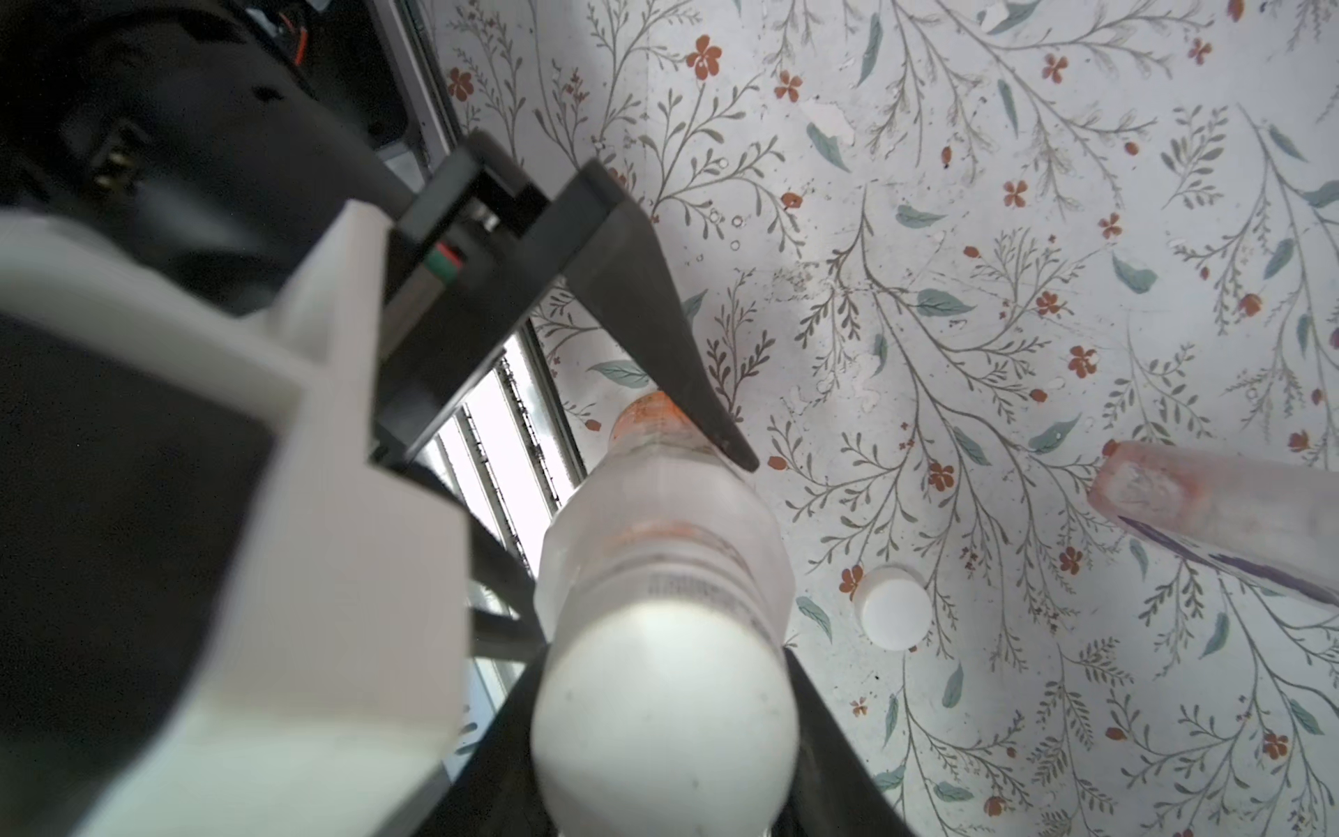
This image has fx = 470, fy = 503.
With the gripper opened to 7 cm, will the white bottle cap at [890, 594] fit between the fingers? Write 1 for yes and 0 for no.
1
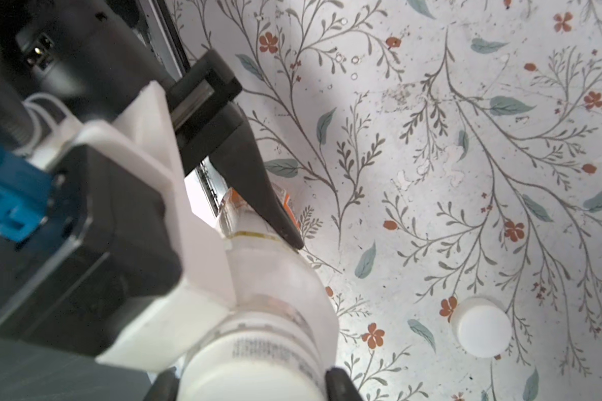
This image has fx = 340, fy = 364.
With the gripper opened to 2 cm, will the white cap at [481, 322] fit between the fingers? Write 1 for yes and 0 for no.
0
